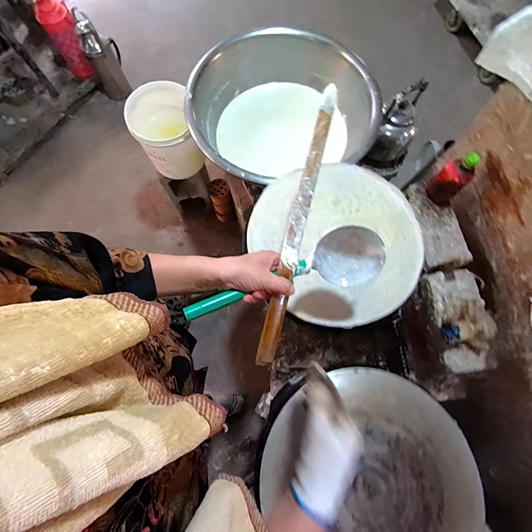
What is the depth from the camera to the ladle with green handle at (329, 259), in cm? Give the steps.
Edge pixels: (185, 307), (384, 264)
True size across the line of sight ≈ 32.3 cm
Apparent size = √((384 − 185)² + (307 − 264)²) = 204 px
Focal length ≈ 270 px
Distance from the camera = focal length × true size / apparent size = 270 × 32.3 / 204 = 42.8 cm
